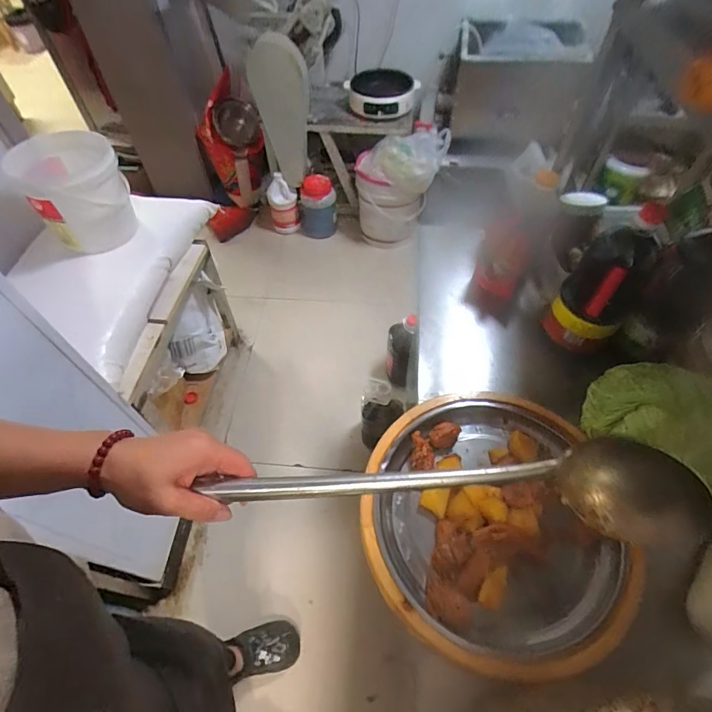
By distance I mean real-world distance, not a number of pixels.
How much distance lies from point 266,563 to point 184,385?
736 millimetres

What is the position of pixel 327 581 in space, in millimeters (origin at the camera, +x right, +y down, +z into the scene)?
(-89, 716, 1313)

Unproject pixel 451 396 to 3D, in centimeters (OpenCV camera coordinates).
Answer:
(15.3, 6.5, 66.7)

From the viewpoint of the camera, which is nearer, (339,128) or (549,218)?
(549,218)

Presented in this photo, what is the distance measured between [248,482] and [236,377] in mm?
1601

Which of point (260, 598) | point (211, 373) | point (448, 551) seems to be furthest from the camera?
point (211, 373)

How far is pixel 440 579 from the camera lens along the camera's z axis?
20.85 inches

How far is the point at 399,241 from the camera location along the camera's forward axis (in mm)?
2270

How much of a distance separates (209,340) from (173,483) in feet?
4.44

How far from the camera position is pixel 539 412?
0.65 metres

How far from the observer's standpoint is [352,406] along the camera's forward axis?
1943mm

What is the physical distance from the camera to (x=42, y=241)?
132.2 cm

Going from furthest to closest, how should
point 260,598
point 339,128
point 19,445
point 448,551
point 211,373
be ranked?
1. point 339,128
2. point 211,373
3. point 260,598
4. point 448,551
5. point 19,445

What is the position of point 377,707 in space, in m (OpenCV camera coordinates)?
(0.059, 0.957, 1.128)

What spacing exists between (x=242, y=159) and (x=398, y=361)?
1.50m

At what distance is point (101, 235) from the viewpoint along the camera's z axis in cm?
131.0

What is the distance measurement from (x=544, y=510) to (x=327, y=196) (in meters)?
1.98

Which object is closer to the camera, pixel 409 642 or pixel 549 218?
pixel 549 218

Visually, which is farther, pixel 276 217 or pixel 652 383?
pixel 276 217

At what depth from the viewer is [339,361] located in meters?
2.06

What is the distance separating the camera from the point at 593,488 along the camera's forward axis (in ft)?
1.35

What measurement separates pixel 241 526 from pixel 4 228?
1.24m

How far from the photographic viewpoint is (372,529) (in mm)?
555
